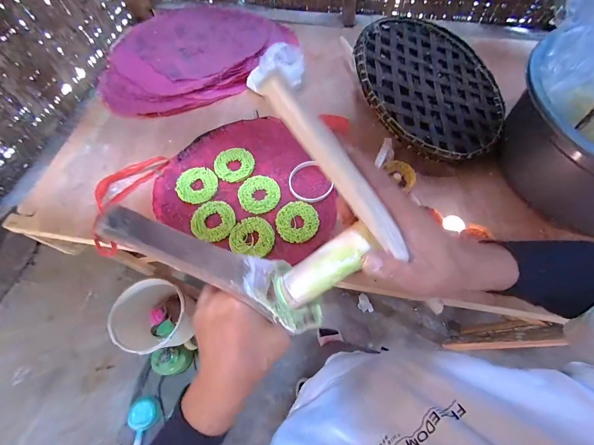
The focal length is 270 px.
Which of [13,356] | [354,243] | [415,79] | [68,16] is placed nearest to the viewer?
[354,243]

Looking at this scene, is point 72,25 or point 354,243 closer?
point 354,243

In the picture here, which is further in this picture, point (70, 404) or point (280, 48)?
point (70, 404)

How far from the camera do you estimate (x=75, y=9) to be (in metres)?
0.745

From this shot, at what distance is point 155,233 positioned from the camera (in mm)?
167

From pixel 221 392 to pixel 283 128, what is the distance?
0.486 metres

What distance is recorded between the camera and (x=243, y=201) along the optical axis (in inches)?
19.92

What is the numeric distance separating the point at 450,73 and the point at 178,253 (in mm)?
664

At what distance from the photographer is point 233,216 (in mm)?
495

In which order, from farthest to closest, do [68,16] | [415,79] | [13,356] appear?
1. [68,16]
2. [13,356]
3. [415,79]

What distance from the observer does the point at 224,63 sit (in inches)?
26.89

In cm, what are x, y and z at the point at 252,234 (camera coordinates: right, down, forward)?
(-8.0, 2.2, 47.9)

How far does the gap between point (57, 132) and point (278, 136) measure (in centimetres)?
68.1

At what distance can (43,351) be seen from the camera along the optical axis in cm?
71.8

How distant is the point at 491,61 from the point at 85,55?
3.734 feet

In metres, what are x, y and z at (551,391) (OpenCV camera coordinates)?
(0.185, 0.123, 0.193)

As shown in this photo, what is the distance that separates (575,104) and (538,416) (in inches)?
19.80

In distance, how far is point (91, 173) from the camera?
54.7cm

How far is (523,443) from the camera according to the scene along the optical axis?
17.6 cm

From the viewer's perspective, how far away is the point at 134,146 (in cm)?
57.9

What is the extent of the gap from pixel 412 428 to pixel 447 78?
633 mm

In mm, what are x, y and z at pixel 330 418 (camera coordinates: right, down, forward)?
(36, 209, 282)

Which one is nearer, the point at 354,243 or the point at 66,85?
the point at 354,243
